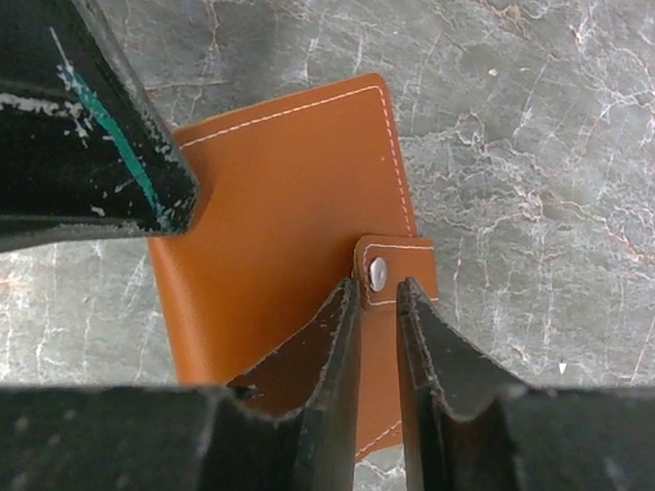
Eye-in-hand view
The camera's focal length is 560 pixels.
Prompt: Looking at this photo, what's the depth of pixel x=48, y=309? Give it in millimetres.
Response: 164 millimetres

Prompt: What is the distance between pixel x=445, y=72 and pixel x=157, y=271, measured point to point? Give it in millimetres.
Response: 112 millimetres

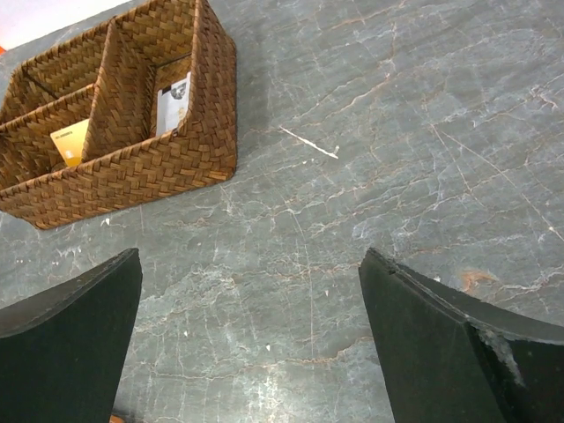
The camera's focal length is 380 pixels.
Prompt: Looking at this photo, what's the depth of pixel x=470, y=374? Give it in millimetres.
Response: 77 millimetres

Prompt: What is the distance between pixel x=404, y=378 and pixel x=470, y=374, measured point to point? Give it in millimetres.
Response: 36 millimetres

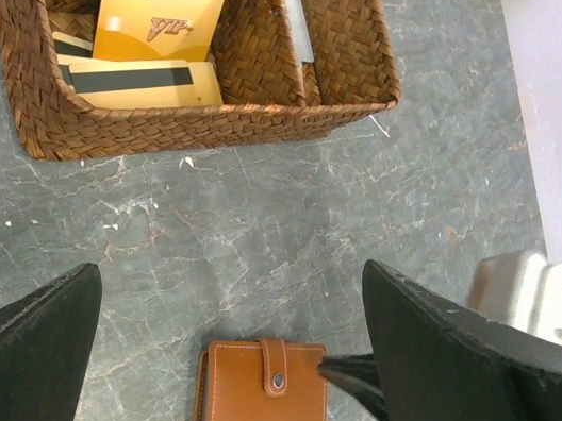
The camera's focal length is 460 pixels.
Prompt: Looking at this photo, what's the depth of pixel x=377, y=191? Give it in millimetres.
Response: 453 millimetres

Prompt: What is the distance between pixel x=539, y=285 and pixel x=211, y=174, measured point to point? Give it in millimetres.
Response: 214 millimetres

